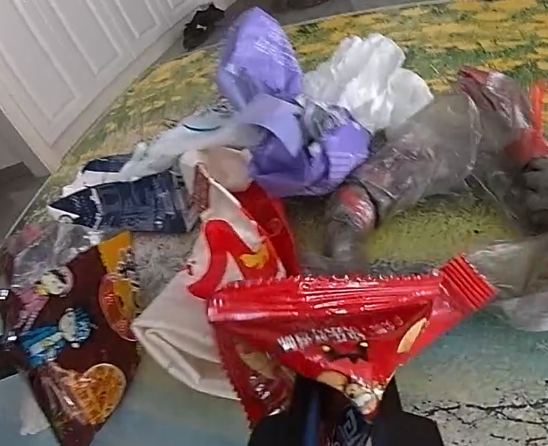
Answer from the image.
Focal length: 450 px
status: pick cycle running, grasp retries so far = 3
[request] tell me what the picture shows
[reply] A pile of crumpled wrappers and plastic bags, with a shiny packet at the gripper in front.
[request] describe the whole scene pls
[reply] Assorted used packaging is heaped on a printed tabletop, including crumpled bags and snack wrappers in several colours. A dark gripper comes in from the bottom edge by a shiny packet. White panelled doors or cabinets are visible in the background at the upper left.
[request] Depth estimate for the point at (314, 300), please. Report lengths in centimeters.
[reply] approx. 10.1 cm
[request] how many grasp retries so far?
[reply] 3 retries
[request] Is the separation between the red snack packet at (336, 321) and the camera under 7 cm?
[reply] no
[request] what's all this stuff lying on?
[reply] It's lying on a surface with a printed scene of yellow flowers and greenery.
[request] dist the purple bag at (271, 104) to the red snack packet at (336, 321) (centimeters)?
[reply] approx. 12.3 cm
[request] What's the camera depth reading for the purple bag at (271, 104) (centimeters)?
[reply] approx. 19.5 cm
